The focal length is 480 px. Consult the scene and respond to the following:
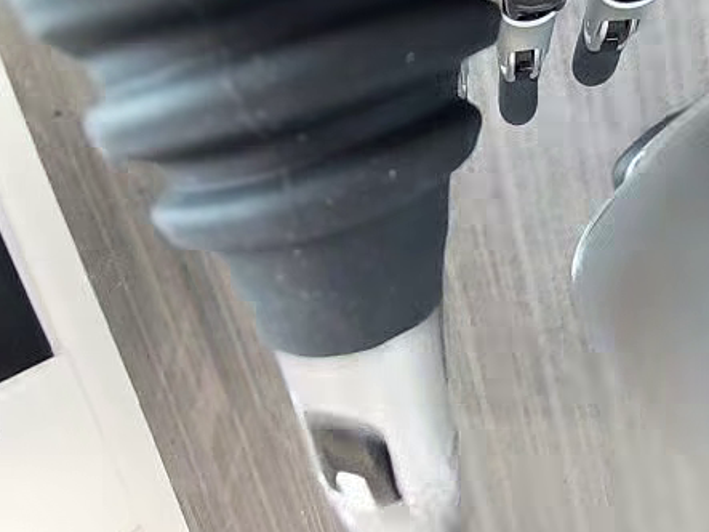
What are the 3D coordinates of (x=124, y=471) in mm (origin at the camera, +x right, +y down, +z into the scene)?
(-508, 457, 1151)

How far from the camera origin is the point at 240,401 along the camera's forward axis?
951 millimetres

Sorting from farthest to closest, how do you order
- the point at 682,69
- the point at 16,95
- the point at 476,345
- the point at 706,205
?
the point at 16,95 > the point at 476,345 > the point at 682,69 > the point at 706,205

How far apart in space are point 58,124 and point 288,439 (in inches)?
28.20

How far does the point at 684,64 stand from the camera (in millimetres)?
468

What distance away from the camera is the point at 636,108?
0.502m

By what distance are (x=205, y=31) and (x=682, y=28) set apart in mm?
587

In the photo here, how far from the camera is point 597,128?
20.73 inches

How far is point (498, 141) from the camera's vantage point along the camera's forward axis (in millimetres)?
581

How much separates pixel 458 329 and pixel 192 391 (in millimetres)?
586

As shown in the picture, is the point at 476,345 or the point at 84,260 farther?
the point at 84,260

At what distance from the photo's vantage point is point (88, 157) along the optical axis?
36.06 inches

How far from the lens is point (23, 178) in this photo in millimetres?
994

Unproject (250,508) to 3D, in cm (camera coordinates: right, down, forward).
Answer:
(-21.1, 50.1, 105.2)

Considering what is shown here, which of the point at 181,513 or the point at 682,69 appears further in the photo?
the point at 181,513

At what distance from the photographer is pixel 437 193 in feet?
0.202

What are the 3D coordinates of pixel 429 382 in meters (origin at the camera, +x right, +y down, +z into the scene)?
(0.012, 0.018, 0.073)

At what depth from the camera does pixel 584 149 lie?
1.770ft

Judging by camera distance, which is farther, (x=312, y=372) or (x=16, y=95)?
(x=16, y=95)

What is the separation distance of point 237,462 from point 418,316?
105.3 centimetres

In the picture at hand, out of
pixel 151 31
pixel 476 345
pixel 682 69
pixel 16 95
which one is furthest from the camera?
pixel 16 95

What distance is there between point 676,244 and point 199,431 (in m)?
1.057

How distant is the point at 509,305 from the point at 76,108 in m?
0.811
